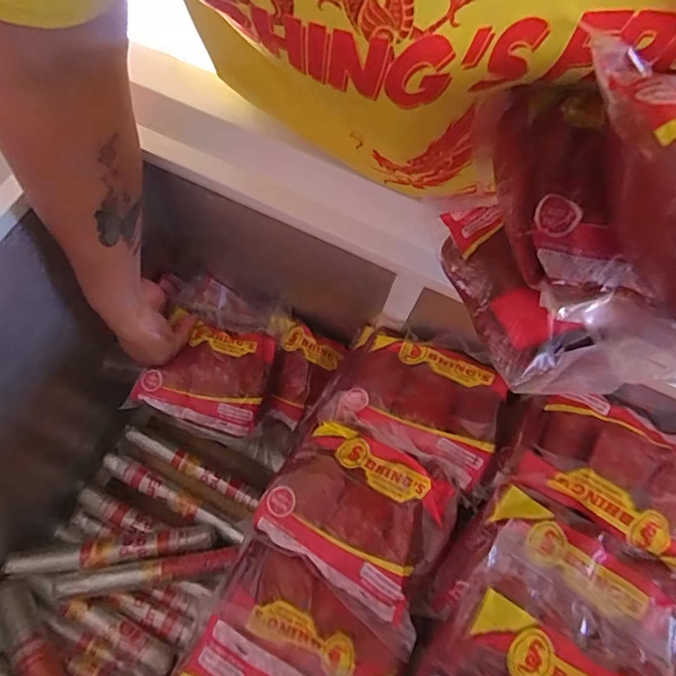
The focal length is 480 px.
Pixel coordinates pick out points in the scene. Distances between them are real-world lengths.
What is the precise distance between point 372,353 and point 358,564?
0.17 meters

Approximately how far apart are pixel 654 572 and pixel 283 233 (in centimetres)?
36.4

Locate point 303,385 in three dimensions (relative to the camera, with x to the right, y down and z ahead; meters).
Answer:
(-0.037, 0.048, 0.500)

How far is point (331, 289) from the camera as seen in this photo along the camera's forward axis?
1.509ft

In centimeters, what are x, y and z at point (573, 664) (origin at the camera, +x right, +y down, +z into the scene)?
(13.7, 19.0, 29.0)

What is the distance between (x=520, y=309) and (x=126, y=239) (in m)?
0.28

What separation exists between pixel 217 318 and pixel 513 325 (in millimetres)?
365

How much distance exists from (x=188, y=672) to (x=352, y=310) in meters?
0.31

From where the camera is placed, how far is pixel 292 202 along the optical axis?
40.2 centimetres

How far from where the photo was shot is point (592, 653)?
0.973 feet

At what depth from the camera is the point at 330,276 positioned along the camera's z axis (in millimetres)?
447

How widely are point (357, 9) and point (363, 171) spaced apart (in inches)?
6.40

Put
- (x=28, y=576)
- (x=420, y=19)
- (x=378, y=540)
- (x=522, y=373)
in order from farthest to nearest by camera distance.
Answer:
(x=28, y=576) → (x=378, y=540) → (x=522, y=373) → (x=420, y=19)

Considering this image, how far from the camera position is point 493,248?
0.26 metres

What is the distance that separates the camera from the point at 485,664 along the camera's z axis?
0.30 m

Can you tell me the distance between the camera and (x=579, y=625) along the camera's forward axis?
30.3 cm

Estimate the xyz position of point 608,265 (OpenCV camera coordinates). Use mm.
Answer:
(115, -31, 208)

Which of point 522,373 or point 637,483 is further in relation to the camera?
point 637,483

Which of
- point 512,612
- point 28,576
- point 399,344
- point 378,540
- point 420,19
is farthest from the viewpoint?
point 28,576

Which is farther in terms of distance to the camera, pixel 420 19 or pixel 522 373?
pixel 522 373

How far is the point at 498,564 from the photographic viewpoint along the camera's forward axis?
1.019 feet

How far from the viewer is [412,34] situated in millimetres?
165
